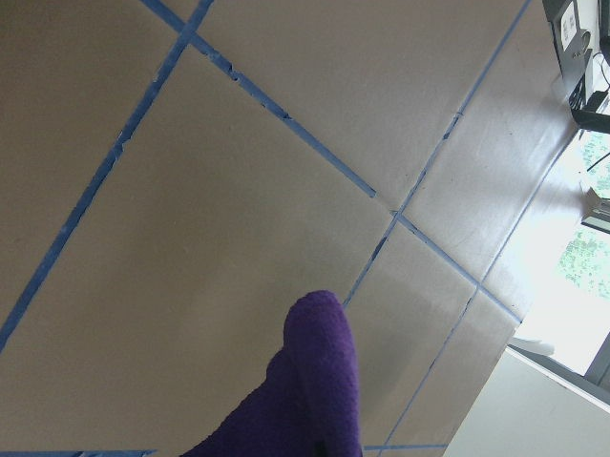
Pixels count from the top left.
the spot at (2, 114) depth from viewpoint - 29.9 centimeters
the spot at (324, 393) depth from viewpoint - 12.7 centimeters
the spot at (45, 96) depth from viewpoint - 31.2 centimeters
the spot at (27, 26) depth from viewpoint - 29.0 centimeters
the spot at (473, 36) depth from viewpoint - 60.2 centimeters
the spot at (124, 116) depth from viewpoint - 35.1 centimeters
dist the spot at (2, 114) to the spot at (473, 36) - 55.9 centimeters
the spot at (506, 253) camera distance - 97.6 centimeters
